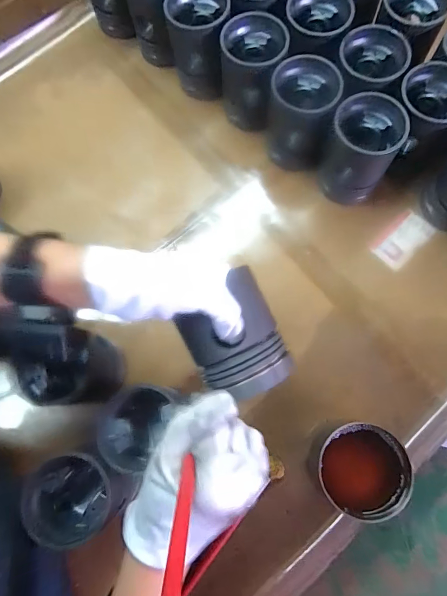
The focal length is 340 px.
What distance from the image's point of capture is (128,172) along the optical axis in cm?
56.3

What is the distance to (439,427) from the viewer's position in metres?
0.428

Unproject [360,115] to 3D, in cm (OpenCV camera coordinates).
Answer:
(18.3, -23.9, 46.4)

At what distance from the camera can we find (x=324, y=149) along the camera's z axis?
1.596 ft

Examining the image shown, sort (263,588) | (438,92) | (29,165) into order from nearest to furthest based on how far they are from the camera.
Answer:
1. (263,588)
2. (438,92)
3. (29,165)

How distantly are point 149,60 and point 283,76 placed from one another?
0.268 m

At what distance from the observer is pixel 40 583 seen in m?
0.370

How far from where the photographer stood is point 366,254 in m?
0.494

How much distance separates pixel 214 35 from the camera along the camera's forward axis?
0.504 m

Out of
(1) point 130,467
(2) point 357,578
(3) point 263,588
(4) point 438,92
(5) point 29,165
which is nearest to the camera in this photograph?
(1) point 130,467

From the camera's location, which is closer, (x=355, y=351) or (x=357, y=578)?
(x=355, y=351)

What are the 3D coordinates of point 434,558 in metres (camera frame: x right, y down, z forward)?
(0.773, 0.955, 1.146)

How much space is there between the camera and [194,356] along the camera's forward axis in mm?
320

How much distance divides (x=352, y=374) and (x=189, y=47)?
525 millimetres

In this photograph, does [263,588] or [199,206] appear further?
[199,206]

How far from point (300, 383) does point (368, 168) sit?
0.310 meters

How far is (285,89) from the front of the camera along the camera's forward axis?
0.498 m

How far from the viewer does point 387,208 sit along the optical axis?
52.1 centimetres

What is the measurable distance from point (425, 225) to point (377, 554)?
48.01 inches

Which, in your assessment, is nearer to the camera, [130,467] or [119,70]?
[130,467]

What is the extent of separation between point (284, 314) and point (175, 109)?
0.391 meters

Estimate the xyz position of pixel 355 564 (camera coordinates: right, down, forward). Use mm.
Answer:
(475, 957, 1128)

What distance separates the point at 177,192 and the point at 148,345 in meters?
0.333
